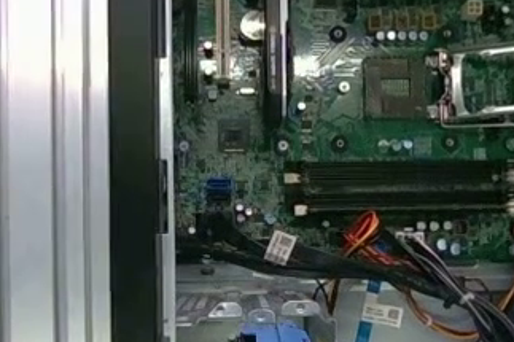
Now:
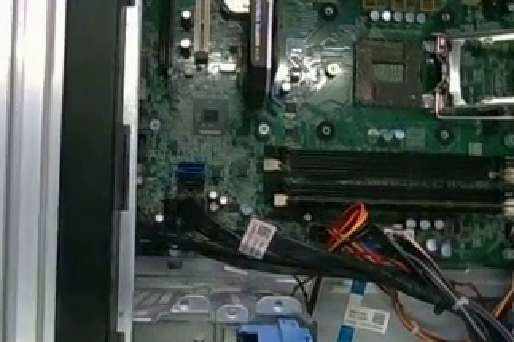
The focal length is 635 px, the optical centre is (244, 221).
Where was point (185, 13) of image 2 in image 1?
[207, 43]
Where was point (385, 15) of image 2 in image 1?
[390, 34]
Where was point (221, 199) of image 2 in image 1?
[247, 211]
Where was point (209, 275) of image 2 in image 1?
[238, 280]
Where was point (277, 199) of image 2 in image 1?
[297, 209]
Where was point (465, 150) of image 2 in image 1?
[470, 155]
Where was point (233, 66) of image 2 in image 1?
[252, 88]
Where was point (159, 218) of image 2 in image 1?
[192, 230]
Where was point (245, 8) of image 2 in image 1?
[261, 36]
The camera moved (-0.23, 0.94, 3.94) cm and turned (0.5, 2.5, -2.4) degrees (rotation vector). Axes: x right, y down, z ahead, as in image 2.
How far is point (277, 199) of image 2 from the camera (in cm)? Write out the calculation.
Match in image 1: (297, 209)
Lens distortion: small
With the camera's turn undone = (297, 209) rotated by (-0.5, -2.5, 2.4) degrees = (270, 216)
Parallax in y = 216 - 199 = 17 px
Pixels from centre = 216 - 221 = -5 px
Depth = (focal length × move down - pixels from centre × move ahead) / parallax = (635 × 0.94 - (-5) × 3.94) / 17 = (596.9 - (-19.7)) / 17 = 616.6 / 17 = 36.3 cm
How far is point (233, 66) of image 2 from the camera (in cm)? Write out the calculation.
Match in image 1: (252, 88)
Lens distortion: small
With the camera's turn undone = (252, 88) rotated by (-0.5, -2.5, 2.4) degrees = (230, 94)
Parallax in y = 94 - 66 = 28 px
Pixels from centre = 94 - 221 = -127 px
Depth = (focal length × move down - pixels from centre × move ahead) / parallax = (635 × 0.94 - (-127) × 3.94) / 28 = (596.9 - (-500.38)) / 28 = 1097.28 / 28 = 39.2 cm
